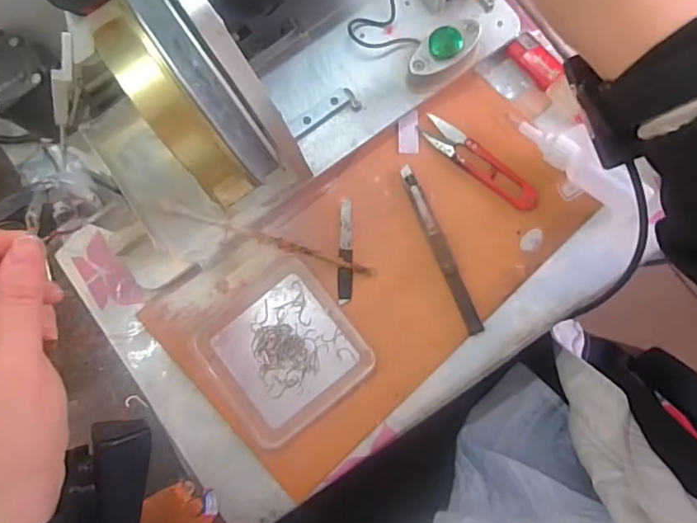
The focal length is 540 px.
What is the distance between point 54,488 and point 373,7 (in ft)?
1.25

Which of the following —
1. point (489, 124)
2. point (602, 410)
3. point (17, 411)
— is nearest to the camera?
point (17, 411)

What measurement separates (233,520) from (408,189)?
0.919ft

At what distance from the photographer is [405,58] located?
0.41 metres

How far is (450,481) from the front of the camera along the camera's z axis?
0.46 m

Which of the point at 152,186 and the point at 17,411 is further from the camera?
the point at 152,186

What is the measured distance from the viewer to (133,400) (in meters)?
0.42

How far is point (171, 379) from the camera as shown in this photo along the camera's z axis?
425 millimetres

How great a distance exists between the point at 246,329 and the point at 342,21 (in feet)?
0.83

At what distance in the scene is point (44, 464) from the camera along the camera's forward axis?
255 millimetres

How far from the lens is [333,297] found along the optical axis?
1.364 feet

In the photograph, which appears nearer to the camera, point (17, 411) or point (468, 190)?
point (17, 411)

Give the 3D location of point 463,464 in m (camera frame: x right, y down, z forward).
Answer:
(0.097, 0.170, 0.460)

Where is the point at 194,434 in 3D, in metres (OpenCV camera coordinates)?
(-0.117, 0.131, 0.416)

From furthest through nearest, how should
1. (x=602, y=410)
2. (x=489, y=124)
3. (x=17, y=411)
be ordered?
(x=489, y=124) > (x=602, y=410) > (x=17, y=411)

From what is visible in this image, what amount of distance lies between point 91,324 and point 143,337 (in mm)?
47

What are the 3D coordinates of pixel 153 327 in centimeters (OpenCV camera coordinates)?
(-15.4, 5.3, 43.2)

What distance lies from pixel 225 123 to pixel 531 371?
36.6 cm

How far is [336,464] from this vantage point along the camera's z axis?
15.73 inches

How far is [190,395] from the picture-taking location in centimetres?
42.1

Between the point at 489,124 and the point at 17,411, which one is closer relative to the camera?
the point at 17,411

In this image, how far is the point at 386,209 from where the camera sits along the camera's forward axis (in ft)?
1.39

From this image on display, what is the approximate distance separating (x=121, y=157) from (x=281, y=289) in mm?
150
